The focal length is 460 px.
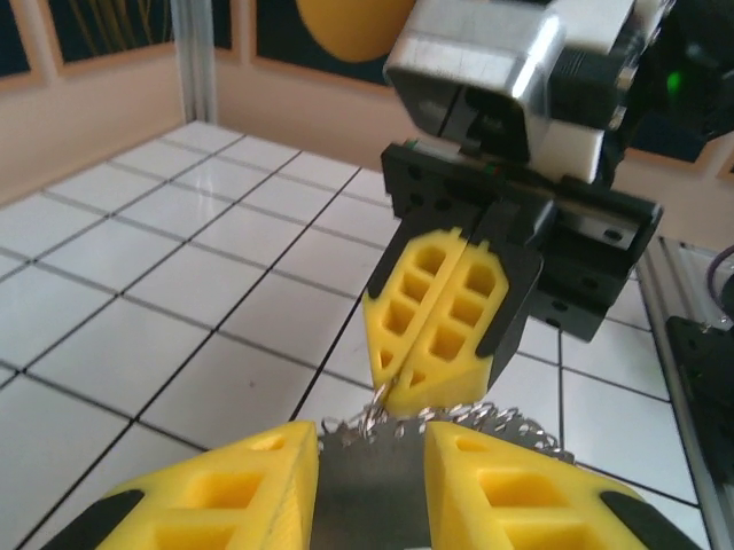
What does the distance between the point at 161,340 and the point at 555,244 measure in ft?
1.066

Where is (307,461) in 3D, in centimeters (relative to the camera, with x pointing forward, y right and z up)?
(8.4, -1.1, -3.4)

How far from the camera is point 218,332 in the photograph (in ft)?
1.295

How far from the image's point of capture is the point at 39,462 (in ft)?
0.940

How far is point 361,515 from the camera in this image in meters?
0.140

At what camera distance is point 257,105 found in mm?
766

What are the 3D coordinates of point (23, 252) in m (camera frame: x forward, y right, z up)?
(0.438, -0.333, 0.024)

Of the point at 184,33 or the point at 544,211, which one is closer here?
the point at 544,211

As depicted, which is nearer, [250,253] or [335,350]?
[335,350]

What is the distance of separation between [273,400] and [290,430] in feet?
0.910

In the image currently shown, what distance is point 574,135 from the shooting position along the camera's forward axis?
5.30 inches

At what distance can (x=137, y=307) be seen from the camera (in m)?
0.404

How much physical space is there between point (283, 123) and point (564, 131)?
27.41 inches

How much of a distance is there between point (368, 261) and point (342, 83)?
1.133ft

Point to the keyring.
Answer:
(373, 504)

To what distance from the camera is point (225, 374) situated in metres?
0.362

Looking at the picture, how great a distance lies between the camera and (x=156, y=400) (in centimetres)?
33.3

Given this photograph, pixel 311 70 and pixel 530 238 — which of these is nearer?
pixel 530 238
